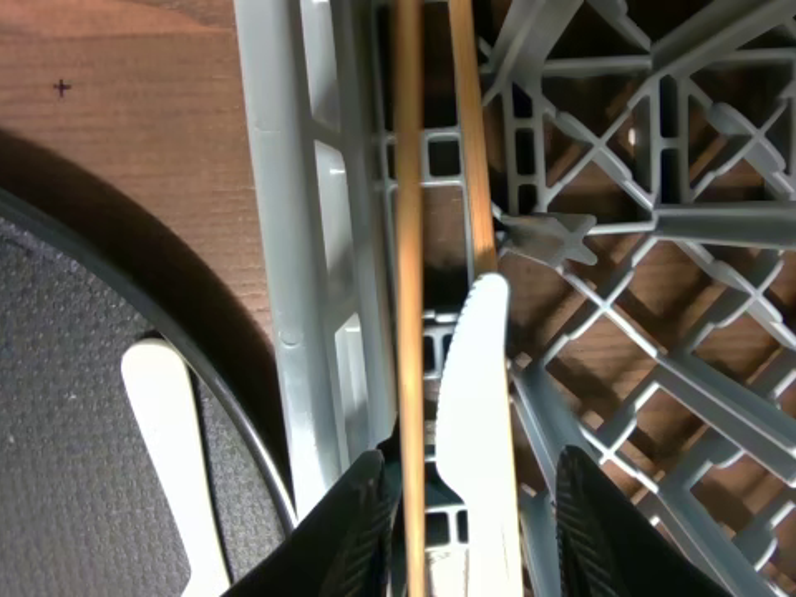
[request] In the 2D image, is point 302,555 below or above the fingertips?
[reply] below
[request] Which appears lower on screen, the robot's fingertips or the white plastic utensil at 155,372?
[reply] the robot's fingertips
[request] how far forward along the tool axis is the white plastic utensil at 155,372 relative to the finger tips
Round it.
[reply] 4 inches
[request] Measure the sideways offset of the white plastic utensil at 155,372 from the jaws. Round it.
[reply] left by 5 inches
